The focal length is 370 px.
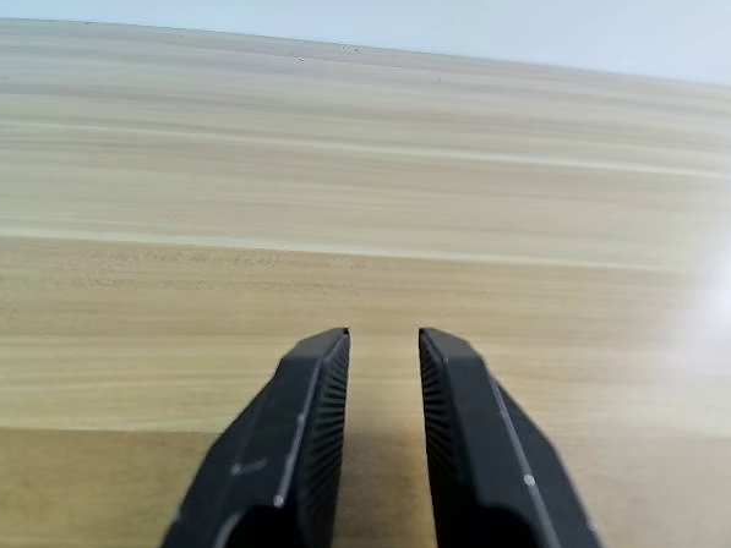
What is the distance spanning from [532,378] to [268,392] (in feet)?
0.318

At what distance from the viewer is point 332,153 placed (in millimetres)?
240

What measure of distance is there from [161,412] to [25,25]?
1.666ft

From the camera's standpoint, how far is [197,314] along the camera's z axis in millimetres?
140

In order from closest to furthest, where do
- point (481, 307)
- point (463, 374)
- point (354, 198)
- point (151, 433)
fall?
point (463, 374) < point (151, 433) < point (481, 307) < point (354, 198)

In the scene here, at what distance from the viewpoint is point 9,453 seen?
105 mm

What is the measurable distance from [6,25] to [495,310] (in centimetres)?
55.9

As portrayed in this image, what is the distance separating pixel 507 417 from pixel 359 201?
15.7cm

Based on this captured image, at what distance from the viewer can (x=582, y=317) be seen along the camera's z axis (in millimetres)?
151

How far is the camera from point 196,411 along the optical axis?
0.111m

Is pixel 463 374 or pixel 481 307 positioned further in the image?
pixel 481 307

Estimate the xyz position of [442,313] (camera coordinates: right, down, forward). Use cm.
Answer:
(3.1, 1.6, 14.7)

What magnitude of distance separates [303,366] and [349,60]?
0.402 metres

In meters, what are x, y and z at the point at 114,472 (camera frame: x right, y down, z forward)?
(-0.069, 0.055, 0.101)

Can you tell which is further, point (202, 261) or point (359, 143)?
point (359, 143)

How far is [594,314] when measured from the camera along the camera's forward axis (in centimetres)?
15.2

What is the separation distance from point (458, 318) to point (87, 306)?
0.457 feet

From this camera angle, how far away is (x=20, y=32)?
0.383 meters

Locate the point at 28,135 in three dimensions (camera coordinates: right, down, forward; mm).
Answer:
(-198, -82, 229)

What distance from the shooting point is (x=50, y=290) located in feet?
0.470

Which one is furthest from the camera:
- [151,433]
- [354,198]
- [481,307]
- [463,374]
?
[354,198]

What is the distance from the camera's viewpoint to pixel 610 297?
6.35 inches

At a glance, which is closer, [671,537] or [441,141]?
[671,537]
